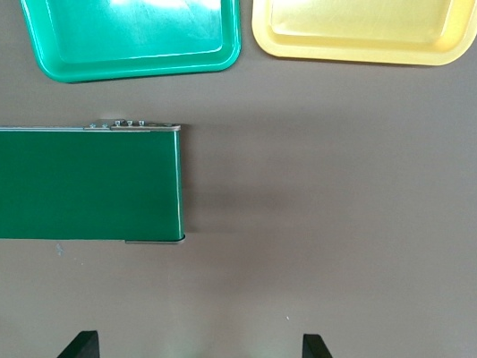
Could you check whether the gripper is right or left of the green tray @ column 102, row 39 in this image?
right

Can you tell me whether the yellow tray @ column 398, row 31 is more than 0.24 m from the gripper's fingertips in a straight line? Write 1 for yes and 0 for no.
1

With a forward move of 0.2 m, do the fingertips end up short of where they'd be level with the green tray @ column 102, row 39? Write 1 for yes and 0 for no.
1

